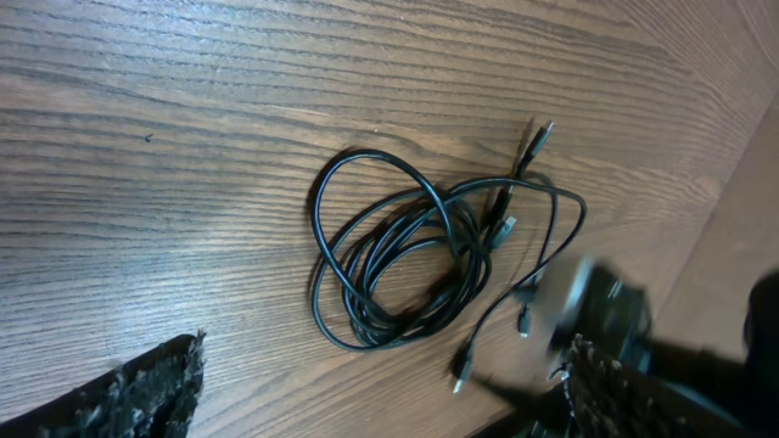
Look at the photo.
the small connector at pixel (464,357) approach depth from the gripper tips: 22.4 centimeters.
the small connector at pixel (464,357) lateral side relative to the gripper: Right.
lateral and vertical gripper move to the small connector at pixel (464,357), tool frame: 7.4 centimeters right, 22.5 centimeters down.
